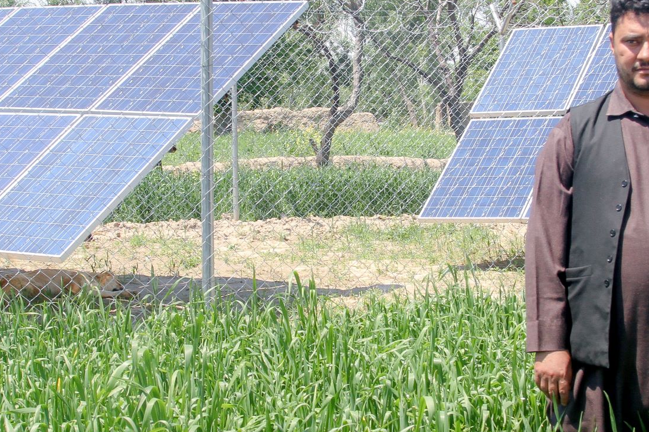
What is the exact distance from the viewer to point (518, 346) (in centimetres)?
392

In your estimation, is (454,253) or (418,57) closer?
(454,253)

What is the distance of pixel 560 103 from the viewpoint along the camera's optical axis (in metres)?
7.86

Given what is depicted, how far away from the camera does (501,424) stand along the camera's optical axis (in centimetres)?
324

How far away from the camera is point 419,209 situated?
11.0 metres

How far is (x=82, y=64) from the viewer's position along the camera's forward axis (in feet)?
22.0

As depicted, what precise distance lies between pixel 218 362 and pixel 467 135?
15.4 feet

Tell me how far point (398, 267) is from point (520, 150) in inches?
51.9

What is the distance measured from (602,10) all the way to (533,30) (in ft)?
11.4

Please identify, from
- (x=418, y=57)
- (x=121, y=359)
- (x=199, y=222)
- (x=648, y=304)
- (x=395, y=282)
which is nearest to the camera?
(x=648, y=304)

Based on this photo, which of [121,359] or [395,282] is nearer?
[121,359]

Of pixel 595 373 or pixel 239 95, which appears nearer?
pixel 595 373

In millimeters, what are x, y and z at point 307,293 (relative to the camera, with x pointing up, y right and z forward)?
(-361, -81, 4676)

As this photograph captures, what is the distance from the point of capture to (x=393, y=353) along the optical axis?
150 inches

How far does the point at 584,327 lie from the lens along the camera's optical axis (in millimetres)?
2803

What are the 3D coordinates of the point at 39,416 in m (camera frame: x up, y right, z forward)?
(-0.61, -0.87, 3.07)

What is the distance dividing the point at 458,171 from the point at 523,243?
1.83m

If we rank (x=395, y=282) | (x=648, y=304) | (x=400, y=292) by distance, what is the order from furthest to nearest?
(x=395, y=282)
(x=400, y=292)
(x=648, y=304)

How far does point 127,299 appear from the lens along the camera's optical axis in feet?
21.6

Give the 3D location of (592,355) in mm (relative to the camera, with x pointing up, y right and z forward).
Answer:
(-389, 751, 2785)

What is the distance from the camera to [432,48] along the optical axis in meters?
12.4

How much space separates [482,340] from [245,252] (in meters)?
4.62

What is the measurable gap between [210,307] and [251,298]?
0.23 m
